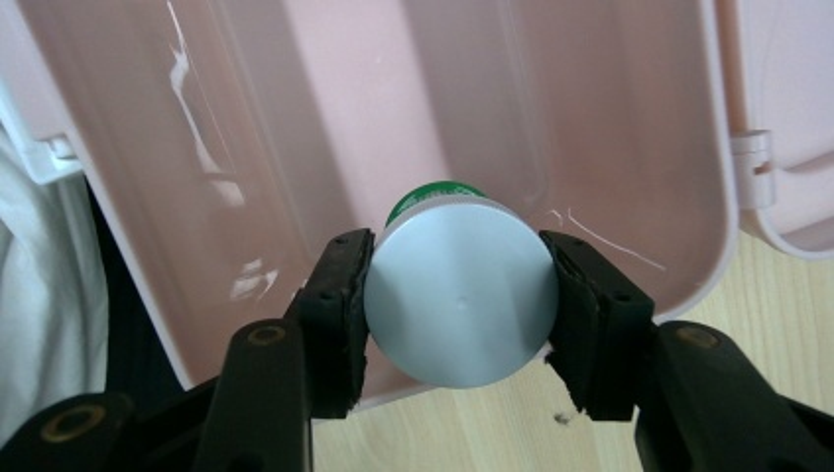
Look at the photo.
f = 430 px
Query: Camera distance of the round white cap at (x=457, y=311)? Give it in cm. No need to be exact.
Result: 8 centimeters
Query: Give me the width of the round white cap at (x=457, y=311), please. Give it in cm. No need to be exact.
Result: 4 centimeters
